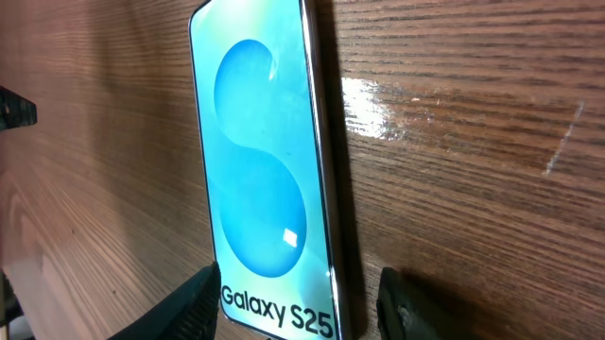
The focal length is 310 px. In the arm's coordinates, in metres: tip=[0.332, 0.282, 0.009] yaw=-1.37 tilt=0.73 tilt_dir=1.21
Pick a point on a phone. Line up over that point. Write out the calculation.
Phone: at (257, 75)
Spot straight below the gripper: (314, 272)
Offset right in the picture ≈ -0.024 m
Offset up in the picture ≈ 0.067 m
Picture right, in the arm's axes = (cos(yaw), sin(yaw)) = (cos(-1.37), sin(-1.37)) = (0.199, -0.980)
Picture up, in the arm's axes = (-sin(yaw), cos(yaw)) = (0.980, 0.199)
Move = offset right · picture right + offset up · picture up = -0.024 · (0.199, -0.980) + 0.067 · (0.980, 0.199) = (0.061, 0.037) m
New position = tip + move = (0.332, 0.282) + (0.061, 0.037) = (0.393, 0.319) m
Distance to move = √(0.061² + 0.037²) = 0.071 m
Lined up before moving (within 0.02 m)? 0.071 ≥ 0.02, so no
